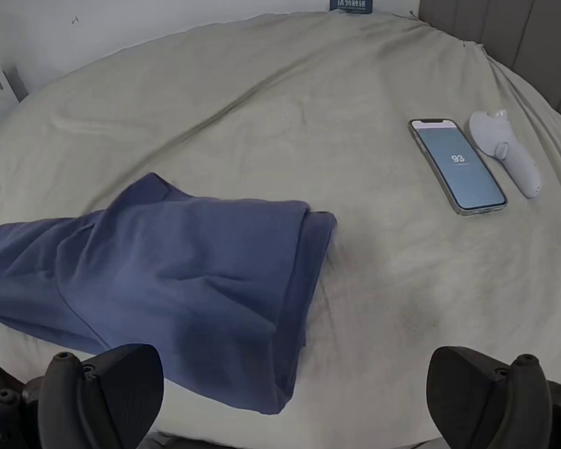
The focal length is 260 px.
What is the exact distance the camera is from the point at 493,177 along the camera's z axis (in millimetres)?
214

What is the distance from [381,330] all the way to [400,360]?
0.084 ft

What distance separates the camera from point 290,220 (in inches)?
8.30

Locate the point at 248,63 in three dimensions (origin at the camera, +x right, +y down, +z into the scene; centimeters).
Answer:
(-6.0, -28.4, 40.0)

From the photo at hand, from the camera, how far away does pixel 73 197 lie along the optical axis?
10.21 inches

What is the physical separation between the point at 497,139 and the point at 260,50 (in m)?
0.443

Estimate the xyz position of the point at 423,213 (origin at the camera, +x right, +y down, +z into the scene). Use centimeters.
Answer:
(12.7, -1.0, 20.7)

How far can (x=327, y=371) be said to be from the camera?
0.488 feet

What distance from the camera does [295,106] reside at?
31.1cm

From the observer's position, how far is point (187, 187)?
247 millimetres

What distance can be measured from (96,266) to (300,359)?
21.3 cm

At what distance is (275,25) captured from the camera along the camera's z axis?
1.876 ft

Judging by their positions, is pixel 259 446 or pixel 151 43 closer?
pixel 259 446

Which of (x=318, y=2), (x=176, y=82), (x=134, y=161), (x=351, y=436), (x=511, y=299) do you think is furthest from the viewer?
(x=318, y=2)

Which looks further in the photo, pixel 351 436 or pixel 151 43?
pixel 151 43

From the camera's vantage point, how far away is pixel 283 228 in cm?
20.8

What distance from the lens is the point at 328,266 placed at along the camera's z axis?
0.190 meters

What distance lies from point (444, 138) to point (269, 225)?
9.13 inches

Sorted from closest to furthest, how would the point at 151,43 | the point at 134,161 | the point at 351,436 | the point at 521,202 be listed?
1. the point at 351,436
2. the point at 521,202
3. the point at 134,161
4. the point at 151,43

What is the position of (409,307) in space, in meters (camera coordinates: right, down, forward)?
(0.093, 0.060, 0.165)

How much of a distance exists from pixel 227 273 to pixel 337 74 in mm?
341

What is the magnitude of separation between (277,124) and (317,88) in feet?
0.332
